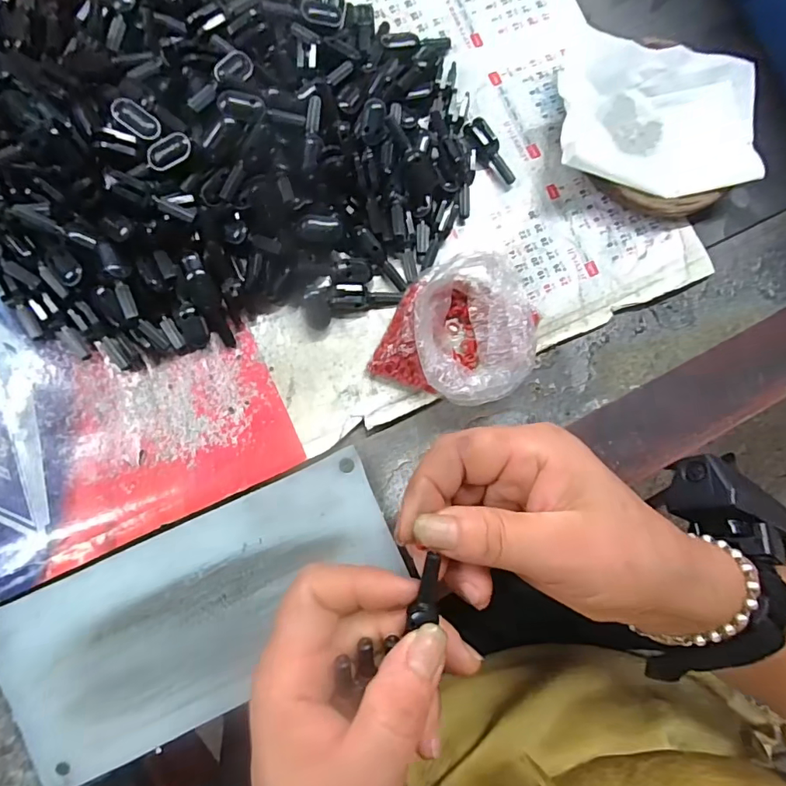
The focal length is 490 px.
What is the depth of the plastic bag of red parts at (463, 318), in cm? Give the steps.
Edge pixels: (371, 357), (535, 357)
Real span ~ 9.0 cm
Span in pixels = 535 - 371 = 164 px
Distance from the camera = focal length * real span / span in pixels = 490 * 9.0 / 164 = 26.9 cm
